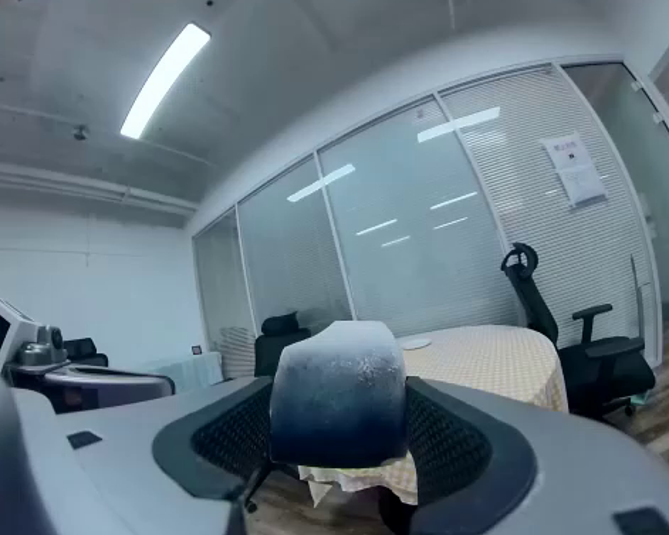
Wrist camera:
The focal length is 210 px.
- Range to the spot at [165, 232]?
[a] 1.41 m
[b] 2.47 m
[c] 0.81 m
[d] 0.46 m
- b
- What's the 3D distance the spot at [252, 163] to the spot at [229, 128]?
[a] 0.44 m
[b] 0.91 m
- b
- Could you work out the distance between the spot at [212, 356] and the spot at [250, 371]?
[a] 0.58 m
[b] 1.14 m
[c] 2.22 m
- a
